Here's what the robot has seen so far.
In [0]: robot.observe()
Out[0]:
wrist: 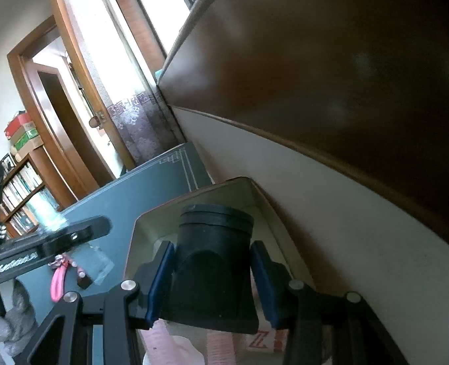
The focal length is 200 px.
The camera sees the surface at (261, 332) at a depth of 12.9 cm.
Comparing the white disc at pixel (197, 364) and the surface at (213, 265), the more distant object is the white disc at pixel (197, 364).
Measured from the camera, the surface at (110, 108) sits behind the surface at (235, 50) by 57.0 cm.
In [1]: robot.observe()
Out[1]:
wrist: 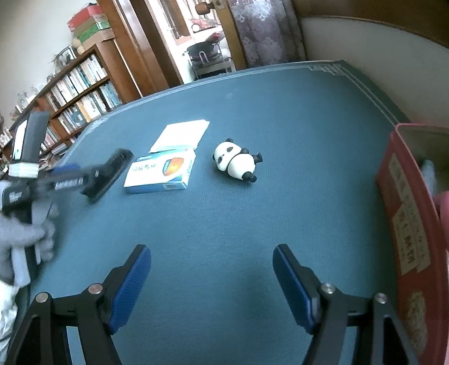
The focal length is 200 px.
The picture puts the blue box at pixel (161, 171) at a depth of 22.7 cm.
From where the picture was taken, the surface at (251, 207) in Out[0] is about 29.0 cm away.
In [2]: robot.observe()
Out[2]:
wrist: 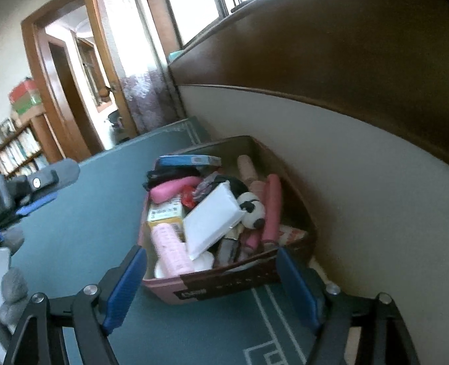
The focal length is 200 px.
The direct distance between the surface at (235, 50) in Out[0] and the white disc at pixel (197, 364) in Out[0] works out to 23.7 cm.
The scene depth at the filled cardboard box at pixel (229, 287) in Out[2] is 18.0 cm.
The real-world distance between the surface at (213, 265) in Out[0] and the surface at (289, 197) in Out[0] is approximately 9.7 cm.
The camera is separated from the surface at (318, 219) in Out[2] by 22.5 cm.
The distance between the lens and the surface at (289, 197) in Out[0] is 16.7 cm.
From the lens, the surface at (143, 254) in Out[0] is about 24.6 cm away.
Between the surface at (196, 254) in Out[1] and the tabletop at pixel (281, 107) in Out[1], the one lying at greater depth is the tabletop at pixel (281, 107) in Out[1].
